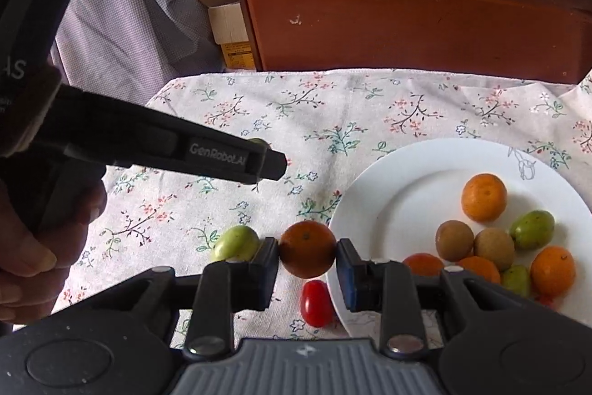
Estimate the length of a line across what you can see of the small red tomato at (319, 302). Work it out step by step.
Actual span ≈ 1.9 cm
Opposite edges: (300, 309), (331, 299)
Span in the image = sqrt((331 - 300)^2 + (309 - 299)^2) = 33 px
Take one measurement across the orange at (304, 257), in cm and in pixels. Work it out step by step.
Actual span ≈ 2.6 cm
Opposite edges: (302, 278), (310, 220)
Span in the image = sqrt((310 - 302)^2 + (278 - 220)^2) = 59 px
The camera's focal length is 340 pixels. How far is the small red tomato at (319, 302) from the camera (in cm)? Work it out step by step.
Distance = focal length * actual span / span in the image = 340 * 1.9 / 33 = 19.6 cm
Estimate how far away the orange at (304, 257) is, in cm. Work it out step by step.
Distance = focal length * actual span / span in the image = 340 * 2.6 / 59 = 15.0 cm
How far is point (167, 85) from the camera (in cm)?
44.1
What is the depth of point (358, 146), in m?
0.301
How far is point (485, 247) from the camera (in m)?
0.182
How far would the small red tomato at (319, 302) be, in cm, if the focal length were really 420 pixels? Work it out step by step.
Distance = focal length * actual span / span in the image = 420 * 1.9 / 33 = 24.2 cm
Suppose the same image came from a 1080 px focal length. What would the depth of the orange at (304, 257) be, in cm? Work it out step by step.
Distance = focal length * actual span / span in the image = 1080 * 2.6 / 59 = 47.6 cm
